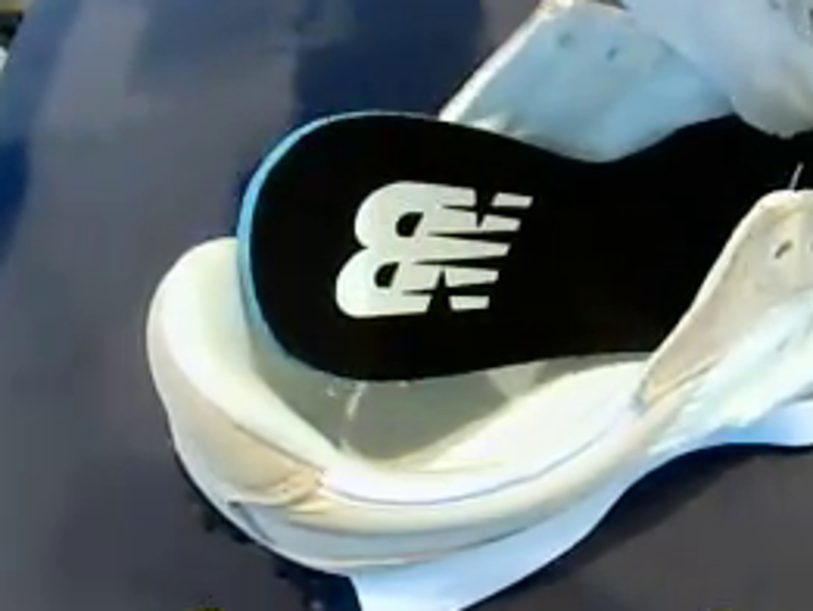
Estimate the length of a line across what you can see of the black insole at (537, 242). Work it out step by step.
Physical size ≈ 5.4 cm
Endpoints: (537, 148), (537, 360)
Size in pixels = 360 − 148 = 212 px
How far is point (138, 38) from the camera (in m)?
0.341
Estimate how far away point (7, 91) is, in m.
0.349
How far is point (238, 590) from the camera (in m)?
0.202
